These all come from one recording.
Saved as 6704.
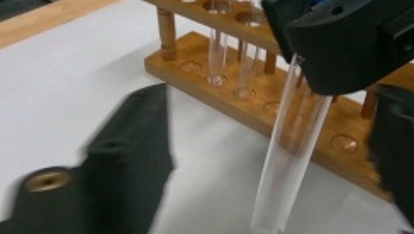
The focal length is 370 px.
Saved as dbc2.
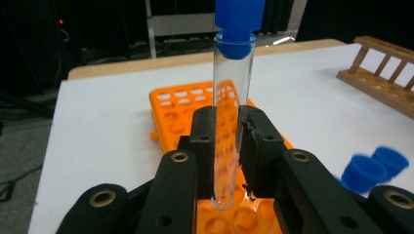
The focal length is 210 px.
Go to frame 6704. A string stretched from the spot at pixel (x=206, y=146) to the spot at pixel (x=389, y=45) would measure 21cm.
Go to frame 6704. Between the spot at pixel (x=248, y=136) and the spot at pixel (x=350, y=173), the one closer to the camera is the spot at pixel (x=350, y=173).
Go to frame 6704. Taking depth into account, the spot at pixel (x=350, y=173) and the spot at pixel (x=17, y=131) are 25cm apart.
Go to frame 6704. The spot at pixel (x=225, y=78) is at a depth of 32cm.
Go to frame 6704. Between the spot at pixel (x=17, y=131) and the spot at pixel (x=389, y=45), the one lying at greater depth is the spot at pixel (x=17, y=131).
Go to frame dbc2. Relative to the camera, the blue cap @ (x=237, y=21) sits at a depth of 6cm.
